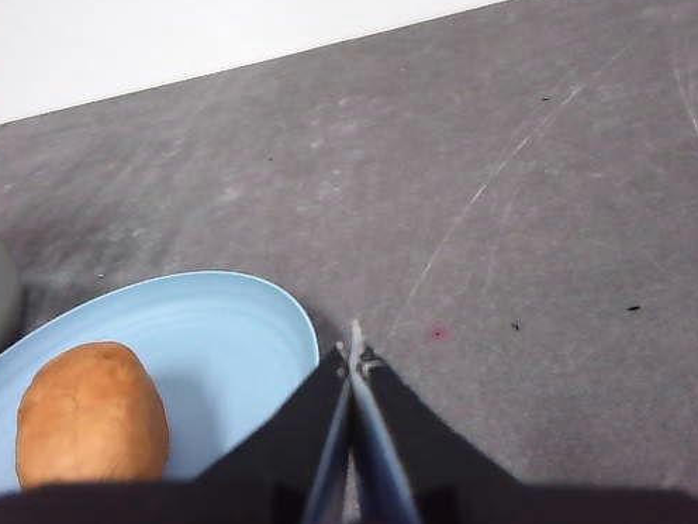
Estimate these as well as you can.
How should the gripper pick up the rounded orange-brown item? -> Close the jaws gently around its sides and lift it straight up.
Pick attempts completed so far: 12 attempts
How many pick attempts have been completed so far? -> 12 attempts
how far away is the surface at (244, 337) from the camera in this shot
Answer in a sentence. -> By my estimate, the surface at (244, 337) is 13.3 in from the camera.
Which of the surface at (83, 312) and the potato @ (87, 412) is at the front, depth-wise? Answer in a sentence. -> Of the surface at (83, 312) and the potato @ (87, 412), the camera is closer to the potato @ (87, 412).
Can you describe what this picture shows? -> A gripper is over a scuffed grey surface, beside a light blue plate holding a rounded orange-brown item.
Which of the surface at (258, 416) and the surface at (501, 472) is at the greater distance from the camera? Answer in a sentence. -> Looking at the surface at (258, 416) and the surface at (501, 472), the one further back is the surface at (258, 416).
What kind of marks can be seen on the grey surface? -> Pale scratches and small dark specks
